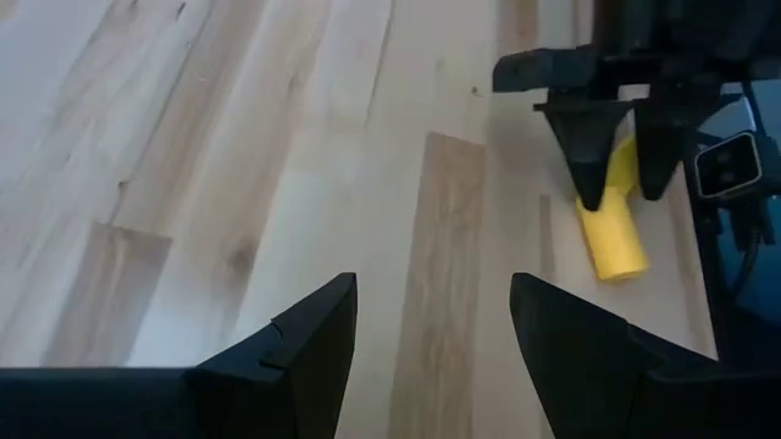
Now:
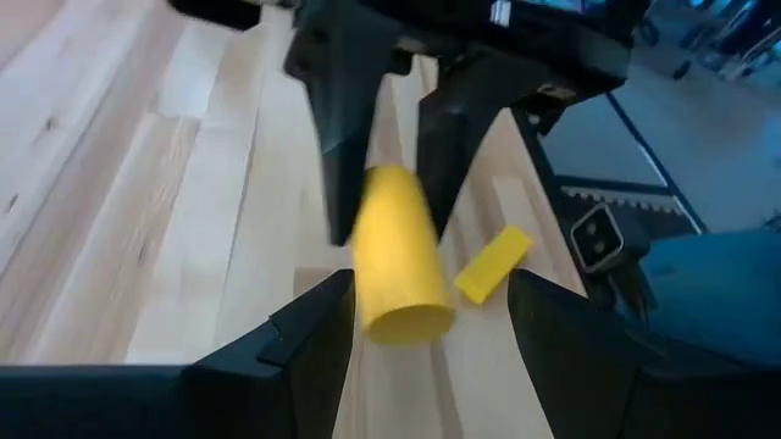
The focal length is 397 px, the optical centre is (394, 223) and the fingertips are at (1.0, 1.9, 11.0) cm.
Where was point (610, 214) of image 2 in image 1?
[754, 142]
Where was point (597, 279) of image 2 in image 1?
[708, 210]
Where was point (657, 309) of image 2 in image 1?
[771, 245]
